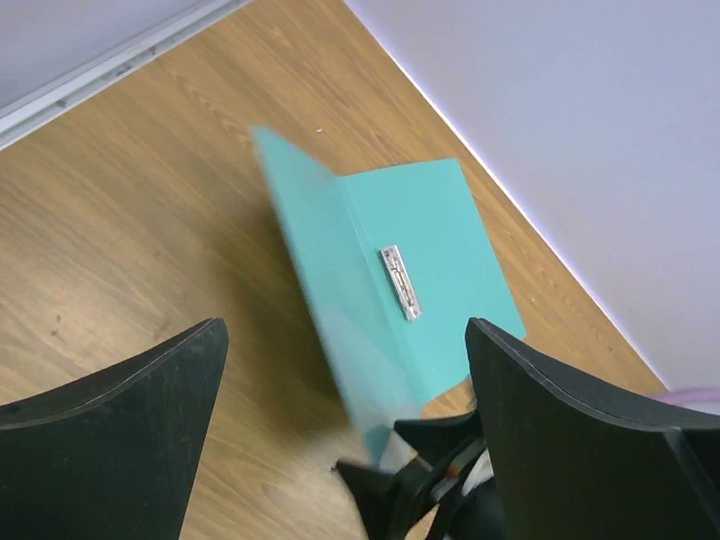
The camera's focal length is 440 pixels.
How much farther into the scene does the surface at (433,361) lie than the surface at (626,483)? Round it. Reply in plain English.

20in more distance.

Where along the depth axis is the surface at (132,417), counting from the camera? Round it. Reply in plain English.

The camera is 4in from the surface at (132,417).

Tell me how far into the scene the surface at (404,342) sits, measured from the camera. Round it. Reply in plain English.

Depth: 22in.

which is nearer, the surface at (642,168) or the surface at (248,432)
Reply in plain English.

The surface at (248,432) is nearer the lens.

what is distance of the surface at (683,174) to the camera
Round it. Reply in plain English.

The surface at (683,174) sits about 24in away.

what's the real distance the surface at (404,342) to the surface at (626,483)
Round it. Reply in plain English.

roughly 19in

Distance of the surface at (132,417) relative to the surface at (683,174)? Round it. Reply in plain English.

Straight line: 30in.

